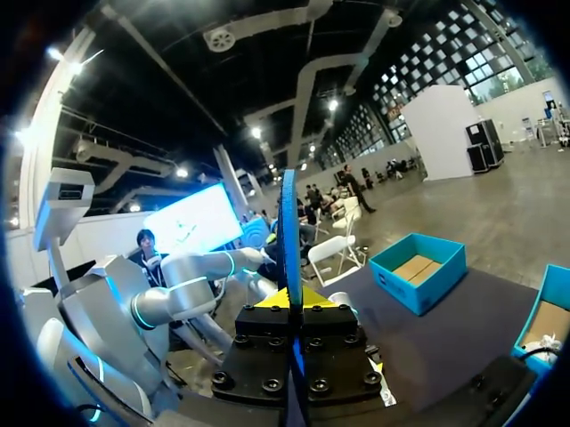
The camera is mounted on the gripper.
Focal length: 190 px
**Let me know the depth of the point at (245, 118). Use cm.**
530.4 cm

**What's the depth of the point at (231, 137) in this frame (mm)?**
5745 mm

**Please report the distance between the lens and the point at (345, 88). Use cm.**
546.7 cm

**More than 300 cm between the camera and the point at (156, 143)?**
yes

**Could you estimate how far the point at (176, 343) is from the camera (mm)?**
1956 mm

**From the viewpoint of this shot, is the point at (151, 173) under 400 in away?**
yes

